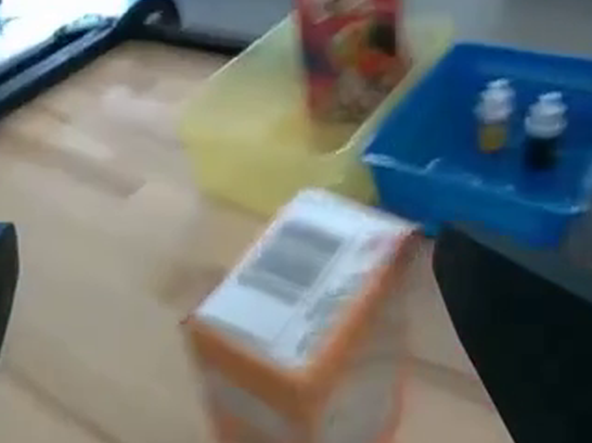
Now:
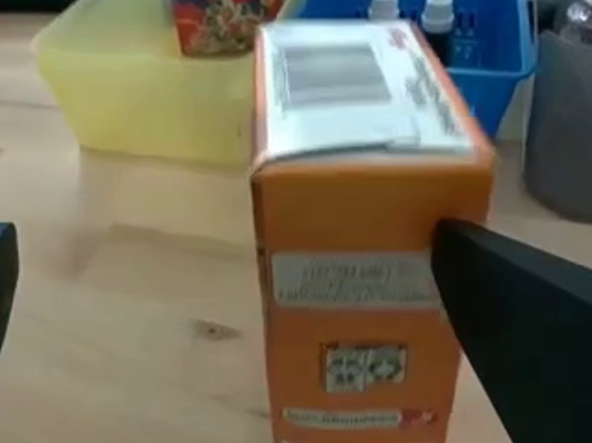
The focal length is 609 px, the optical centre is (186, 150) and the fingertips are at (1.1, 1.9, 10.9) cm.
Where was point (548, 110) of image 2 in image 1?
out of view
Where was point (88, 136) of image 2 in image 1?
[206, 185]
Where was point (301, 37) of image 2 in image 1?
[307, 215]
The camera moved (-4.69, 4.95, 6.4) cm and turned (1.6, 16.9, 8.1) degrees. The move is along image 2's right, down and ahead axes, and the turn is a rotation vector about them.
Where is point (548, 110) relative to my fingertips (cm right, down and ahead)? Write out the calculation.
In image 1: out of view, so can't triangulate
Depth ≈ 24.4 cm
Right of the camera ≈ 14.7 cm
Down from the camera ≈ -1.6 cm
Offset = (right, down, depth) - fingertips = (14.7, -1.6, 24.4) - (1.1, 1.9, 10.9) = (13.6, -3.5, 13.5) cm
Is that point where the fingertips would close? no
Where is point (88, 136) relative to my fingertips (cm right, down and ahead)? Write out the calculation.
In image 1: (206, 185)
Lens distortion: small
Corrected for the turn = (206, 185) rotated by (-1.6, -16.9, -8.1) degrees = (29, 213)
Disparity in y = 213 - 136 = 77 px
Pixels from centre = 213 - 150 = 63 px
Depth = (focal length * move down - pixels from centre * move ahead) / disparity = (609 * 4.95 - 63 * 6.4) / 77 = (3014.55 - 403.2) / 77 = 2611.35 / 77 = 33.9 cm
Right of the camera = (x - centre x) * depth / focal length = (88 - 186) * 33.9 / 609 = -5.5 cm
Down from the camera = (y - centre y) * depth / focal length = (136 - 150) * 33.9 / 609 = -0.8 cm
Offset = (right, down, depth) - fingertips = (-5.5, -0.8, 33.9) - (1.1, 1.9, 10.9) = (-6.6, -2.7, 23.0) cm
Is that point where the fingertips would close? no
